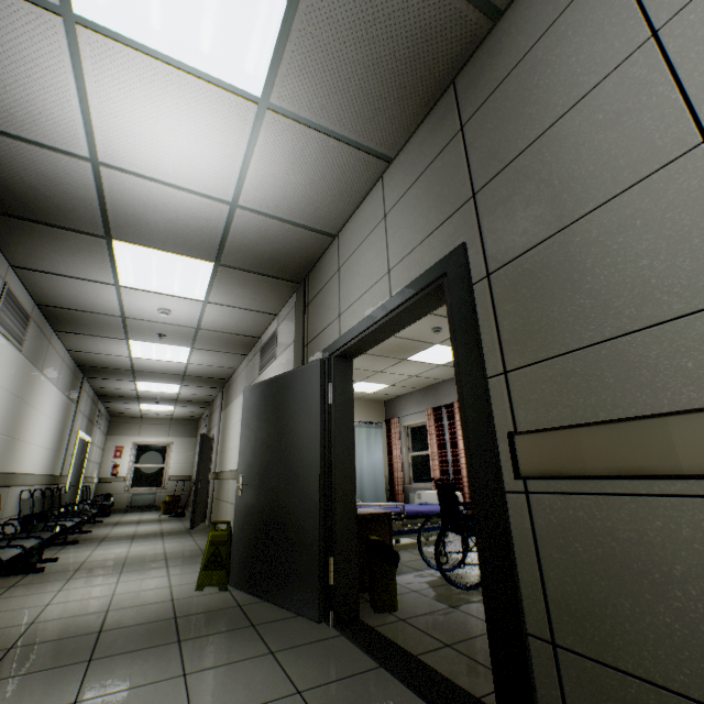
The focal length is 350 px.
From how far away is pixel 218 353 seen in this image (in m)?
6.71

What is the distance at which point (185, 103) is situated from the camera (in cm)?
223

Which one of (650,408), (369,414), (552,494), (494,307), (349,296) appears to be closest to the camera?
(650,408)

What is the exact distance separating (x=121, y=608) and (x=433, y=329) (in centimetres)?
501

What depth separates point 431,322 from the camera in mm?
5594

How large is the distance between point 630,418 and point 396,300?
1.51 m

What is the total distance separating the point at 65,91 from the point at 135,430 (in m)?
13.5

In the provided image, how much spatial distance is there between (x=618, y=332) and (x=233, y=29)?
234 cm

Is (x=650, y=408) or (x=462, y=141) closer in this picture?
(x=650, y=408)

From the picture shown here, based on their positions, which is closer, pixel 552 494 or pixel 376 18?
pixel 552 494

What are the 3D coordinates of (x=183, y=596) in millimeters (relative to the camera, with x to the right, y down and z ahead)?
(-1590, 2305, 3314)

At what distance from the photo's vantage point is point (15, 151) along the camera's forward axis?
252 centimetres

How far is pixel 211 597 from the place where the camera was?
10.7ft

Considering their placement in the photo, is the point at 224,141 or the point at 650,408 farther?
the point at 224,141

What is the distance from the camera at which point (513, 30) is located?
5.83 feet

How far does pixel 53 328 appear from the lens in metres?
5.46

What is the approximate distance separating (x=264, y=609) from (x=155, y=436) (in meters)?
12.6

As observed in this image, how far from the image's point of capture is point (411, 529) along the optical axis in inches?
160

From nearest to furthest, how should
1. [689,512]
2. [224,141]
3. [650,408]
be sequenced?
1. [689,512]
2. [650,408]
3. [224,141]

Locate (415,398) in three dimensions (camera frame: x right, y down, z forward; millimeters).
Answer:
(1811, 1339, 10078)

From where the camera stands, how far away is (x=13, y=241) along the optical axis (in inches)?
136

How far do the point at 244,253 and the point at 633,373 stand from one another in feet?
11.5

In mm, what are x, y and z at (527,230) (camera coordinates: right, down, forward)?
(769, -533, 1543)
